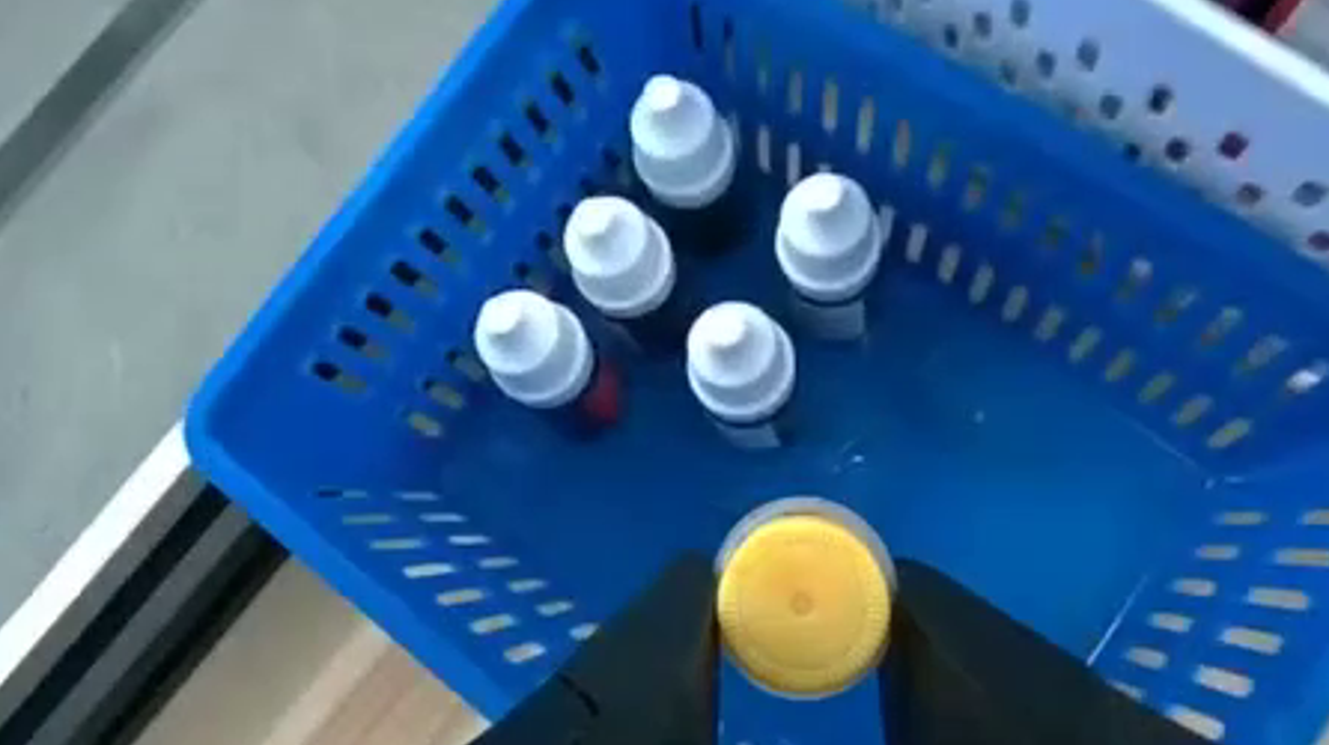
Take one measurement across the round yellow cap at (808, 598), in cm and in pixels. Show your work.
Physical size ≈ 1.6 cm
Opposite edges: (716, 598), (892, 598)
Apparent size = 892 − 716 = 176 px
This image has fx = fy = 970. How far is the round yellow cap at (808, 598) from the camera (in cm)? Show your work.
Depth = focal length × physical size ÷ apparent size = 970 × 1.6 ÷ 176 = 8.8 cm
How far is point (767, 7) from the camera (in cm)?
14.3
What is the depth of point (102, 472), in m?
1.153
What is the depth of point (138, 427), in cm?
115.6
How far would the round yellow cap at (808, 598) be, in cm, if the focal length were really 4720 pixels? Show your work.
Depth = focal length × physical size ÷ apparent size = 4720 × 1.6 ÷ 176 = 42.9 cm
